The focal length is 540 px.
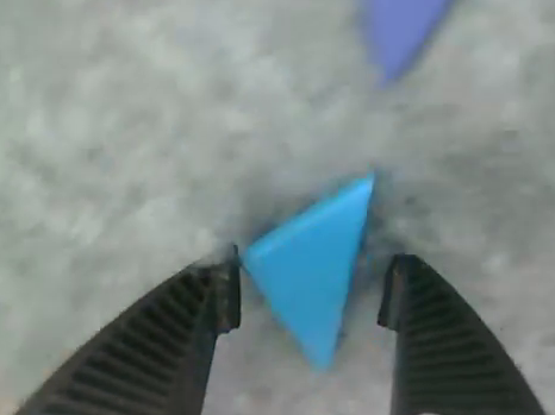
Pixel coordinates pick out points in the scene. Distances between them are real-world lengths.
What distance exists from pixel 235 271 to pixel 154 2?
0.057m

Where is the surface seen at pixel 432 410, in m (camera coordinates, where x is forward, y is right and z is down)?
(0.083, 0.023, 0.030)

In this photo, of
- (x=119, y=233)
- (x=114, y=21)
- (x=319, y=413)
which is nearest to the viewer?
(x=114, y=21)

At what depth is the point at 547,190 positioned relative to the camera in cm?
12.1

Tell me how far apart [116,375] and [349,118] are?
2.56 inches

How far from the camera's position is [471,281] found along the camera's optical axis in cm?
13.0

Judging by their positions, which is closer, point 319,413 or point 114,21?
point 114,21

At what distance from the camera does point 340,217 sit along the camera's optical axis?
0.372 feet

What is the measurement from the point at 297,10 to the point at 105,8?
0.036 m

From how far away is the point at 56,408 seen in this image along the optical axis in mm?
82

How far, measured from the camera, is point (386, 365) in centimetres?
14.1

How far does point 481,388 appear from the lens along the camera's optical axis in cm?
8.7

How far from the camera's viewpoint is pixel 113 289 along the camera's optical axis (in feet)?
0.420

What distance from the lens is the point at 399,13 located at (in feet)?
0.316

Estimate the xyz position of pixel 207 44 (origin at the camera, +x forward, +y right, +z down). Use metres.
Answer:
(0.103, -0.014, -0.032)

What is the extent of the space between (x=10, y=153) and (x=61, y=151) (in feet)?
0.035

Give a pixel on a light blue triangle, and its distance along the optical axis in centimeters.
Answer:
(310,261), 11.8 centimeters

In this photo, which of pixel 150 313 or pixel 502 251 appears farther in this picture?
pixel 502 251
